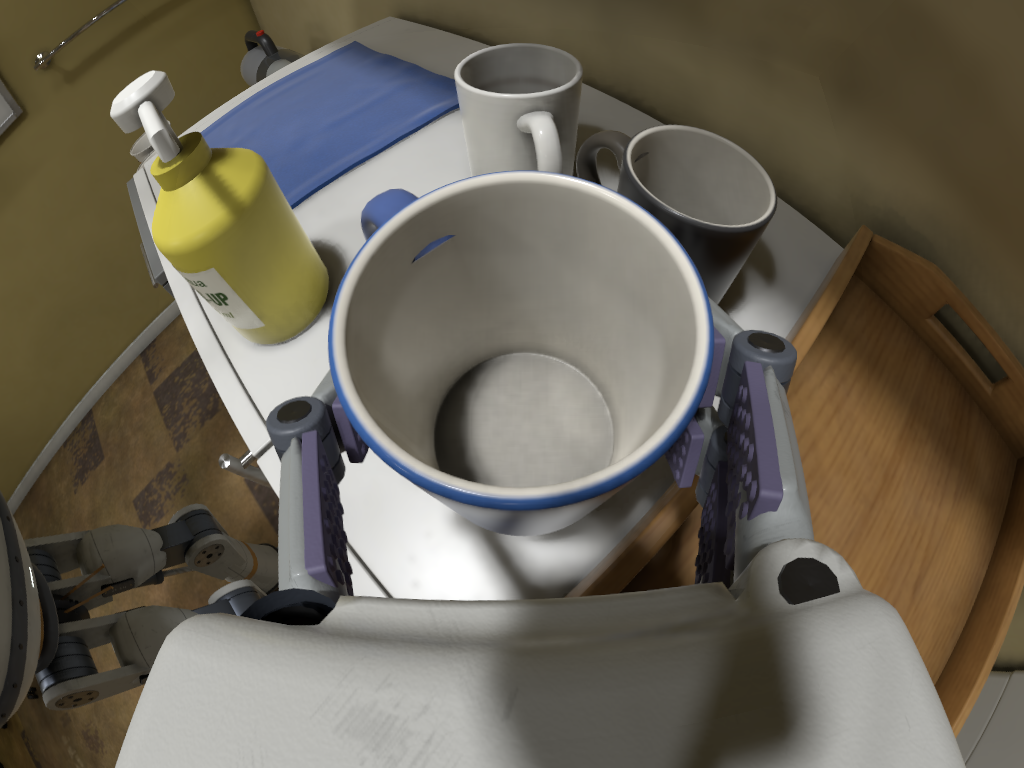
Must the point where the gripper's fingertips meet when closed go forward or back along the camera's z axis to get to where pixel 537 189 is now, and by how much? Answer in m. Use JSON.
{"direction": "back", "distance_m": 0.025}

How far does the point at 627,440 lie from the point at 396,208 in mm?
97

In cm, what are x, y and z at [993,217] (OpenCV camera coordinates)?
(32.6, -11.3, 16.6)

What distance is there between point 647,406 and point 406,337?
7.0 centimetres

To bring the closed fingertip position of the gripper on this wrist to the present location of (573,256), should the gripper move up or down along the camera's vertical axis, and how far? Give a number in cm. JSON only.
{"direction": "up", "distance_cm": 2.9}

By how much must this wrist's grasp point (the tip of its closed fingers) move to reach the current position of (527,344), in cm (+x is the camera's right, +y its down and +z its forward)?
(0.3, -0.8, 4.6)

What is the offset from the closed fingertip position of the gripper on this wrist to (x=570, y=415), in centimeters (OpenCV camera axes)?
(1.9, 1.9, 4.1)

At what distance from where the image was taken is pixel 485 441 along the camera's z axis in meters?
0.168

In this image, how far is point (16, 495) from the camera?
1018 millimetres

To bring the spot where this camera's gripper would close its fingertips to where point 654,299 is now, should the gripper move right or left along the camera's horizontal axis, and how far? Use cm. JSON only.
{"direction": "right", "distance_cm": 3.3}

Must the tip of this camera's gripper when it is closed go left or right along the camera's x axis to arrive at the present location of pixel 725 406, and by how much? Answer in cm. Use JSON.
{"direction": "right", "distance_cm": 4.4}

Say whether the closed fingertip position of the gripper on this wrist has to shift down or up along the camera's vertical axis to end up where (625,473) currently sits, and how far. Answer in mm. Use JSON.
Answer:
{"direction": "down", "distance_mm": 22}

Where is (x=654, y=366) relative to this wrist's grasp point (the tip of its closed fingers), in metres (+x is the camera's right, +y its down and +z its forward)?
(0.035, 0.002, -0.014)

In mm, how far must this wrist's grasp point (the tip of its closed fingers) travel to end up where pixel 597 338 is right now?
34

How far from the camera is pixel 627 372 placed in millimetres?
141

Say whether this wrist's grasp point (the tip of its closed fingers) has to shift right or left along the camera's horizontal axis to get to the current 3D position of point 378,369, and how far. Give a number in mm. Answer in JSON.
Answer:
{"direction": "left", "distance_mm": 36}

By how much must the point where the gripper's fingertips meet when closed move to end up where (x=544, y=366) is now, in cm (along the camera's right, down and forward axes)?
(1.0, 0.0, 4.9)

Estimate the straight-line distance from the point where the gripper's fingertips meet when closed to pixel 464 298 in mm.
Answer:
28

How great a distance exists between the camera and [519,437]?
168 millimetres

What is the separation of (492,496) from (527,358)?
11.3cm
